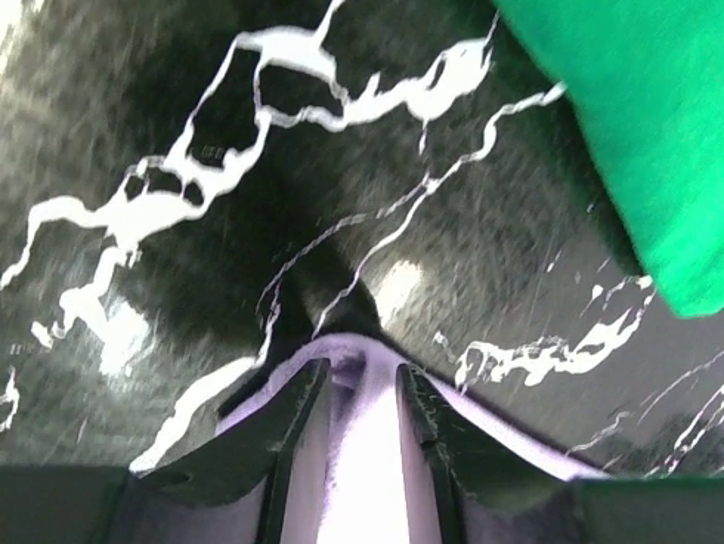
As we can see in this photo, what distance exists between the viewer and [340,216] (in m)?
0.136

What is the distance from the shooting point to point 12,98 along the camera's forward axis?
105mm

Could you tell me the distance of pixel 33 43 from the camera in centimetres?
10.2

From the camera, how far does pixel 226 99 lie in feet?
0.380

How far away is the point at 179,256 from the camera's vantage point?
12.8 centimetres

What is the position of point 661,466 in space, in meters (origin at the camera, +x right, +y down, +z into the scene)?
(0.128, 0.083, 0.239)

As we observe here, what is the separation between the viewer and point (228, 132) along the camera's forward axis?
119mm

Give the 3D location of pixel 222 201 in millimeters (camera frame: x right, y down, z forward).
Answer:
(-30, -15, 125)

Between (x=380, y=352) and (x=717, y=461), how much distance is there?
0.193 meters

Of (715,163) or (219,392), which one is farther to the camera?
(219,392)

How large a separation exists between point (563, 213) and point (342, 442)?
3.59 inches

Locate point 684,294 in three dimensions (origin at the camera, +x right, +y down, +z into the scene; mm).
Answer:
(94, 7, 165)

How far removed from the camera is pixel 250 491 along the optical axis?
0.208ft

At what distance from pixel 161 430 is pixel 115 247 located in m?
0.053

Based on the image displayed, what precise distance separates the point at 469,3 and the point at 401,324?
7.9 cm

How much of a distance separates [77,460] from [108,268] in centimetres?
5.6

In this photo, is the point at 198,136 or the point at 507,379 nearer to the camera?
the point at 198,136

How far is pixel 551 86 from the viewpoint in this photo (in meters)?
0.137

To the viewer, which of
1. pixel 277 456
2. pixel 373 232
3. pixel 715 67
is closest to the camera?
pixel 277 456

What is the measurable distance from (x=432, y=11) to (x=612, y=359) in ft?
0.432

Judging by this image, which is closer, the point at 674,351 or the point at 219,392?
the point at 219,392

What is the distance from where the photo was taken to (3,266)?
0.386 ft

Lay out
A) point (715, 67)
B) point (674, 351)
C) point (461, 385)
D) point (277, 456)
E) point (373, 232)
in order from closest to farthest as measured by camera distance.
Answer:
1. point (277, 456)
2. point (715, 67)
3. point (373, 232)
4. point (461, 385)
5. point (674, 351)
